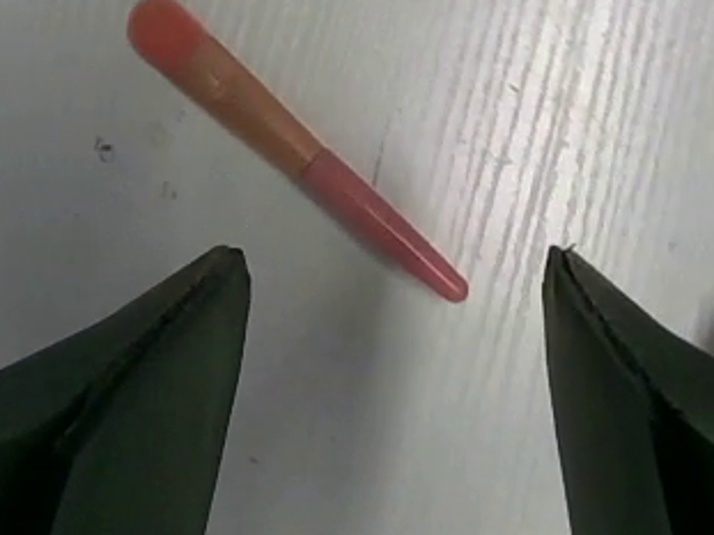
Query: What is the distance between the camera and point x=198, y=221 (inches)?
Result: 9.1in.
Query: Please tell me the depth of point x=480, y=21 as seen from the camera. Measure in inches.
Result: 8.8in.
Query: Find the distance between point x=228, y=3 and point x=536, y=276. Measure in inches.
Result: 4.1in.
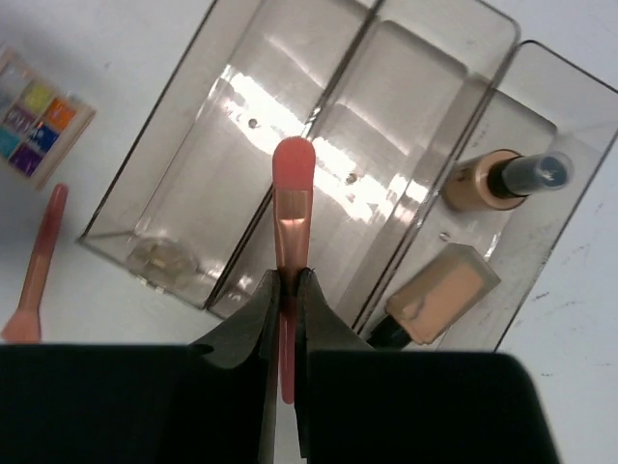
Query: What is the distance between the camera and point x=231, y=172 (inches)?
Result: 10.5in.
Query: Please tell me the depth of point x=192, y=172 as seen from the camera. Measure in inches.
Result: 10.5in.
Query: Find the distance between point x=192, y=172 and point x=231, y=172. Measure in inches.
Result: 1.1in.
